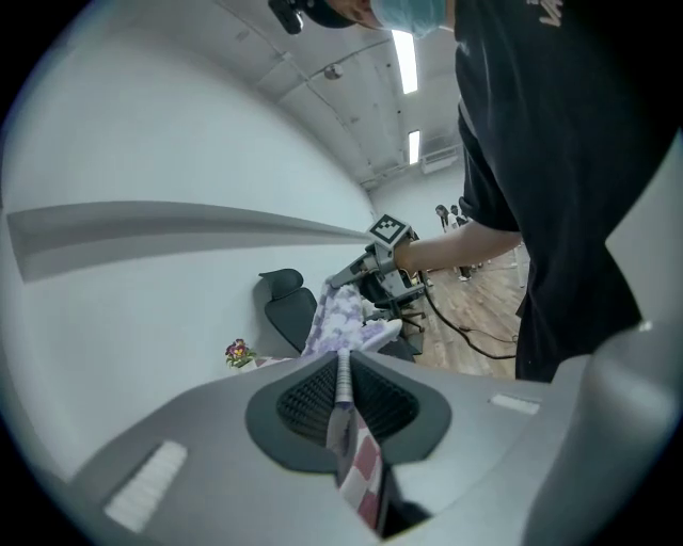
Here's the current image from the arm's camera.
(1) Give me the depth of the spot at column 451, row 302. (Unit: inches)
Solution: Approx. 83.0in
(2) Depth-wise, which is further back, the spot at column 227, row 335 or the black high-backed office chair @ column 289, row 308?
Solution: The black high-backed office chair @ column 289, row 308
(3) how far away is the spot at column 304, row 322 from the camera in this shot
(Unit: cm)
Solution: Approx. 85.8cm
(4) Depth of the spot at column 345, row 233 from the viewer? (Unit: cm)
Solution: Approx. 219.3cm
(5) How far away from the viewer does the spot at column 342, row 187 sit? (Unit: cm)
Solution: Approx. 242.3cm
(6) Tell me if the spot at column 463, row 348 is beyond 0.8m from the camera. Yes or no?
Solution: Yes
